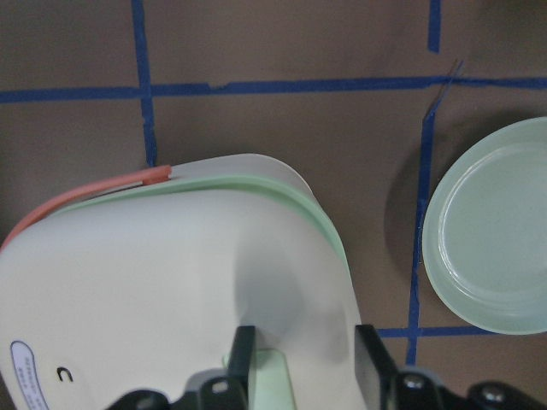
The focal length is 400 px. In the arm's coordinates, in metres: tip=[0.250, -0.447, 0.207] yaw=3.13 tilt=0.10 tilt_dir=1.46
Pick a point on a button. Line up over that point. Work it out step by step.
Button: pixel (271, 382)
Going straight down, the gripper lands at: (304, 342)
Gap right in the picture ~ -0.014 m
Gap up in the picture ~ -0.014 m
Picture right, in the arm's axes = (cos(yaw), sin(yaw)) = (cos(3.13), sin(3.13)) = (-1.000, 0.012)
Picture up, in the arm's axes = (-sin(yaw), cos(yaw)) = (-0.012, -1.000)
Move = gap right * picture right + gap up * picture up = -0.014 * (-1.000, 0.012) + (-0.014) * (-0.012, -1.000) = (0.014, 0.014) m
New position = tip + move = (0.250, -0.447) + (0.014, 0.014) = (0.264, -0.433) m
Distance to move = sqrt(0.014**2 + 0.014**2) = 0.01980 m
Lined up already (within 0.02 m)? 0.01980 < 0.02, so yes
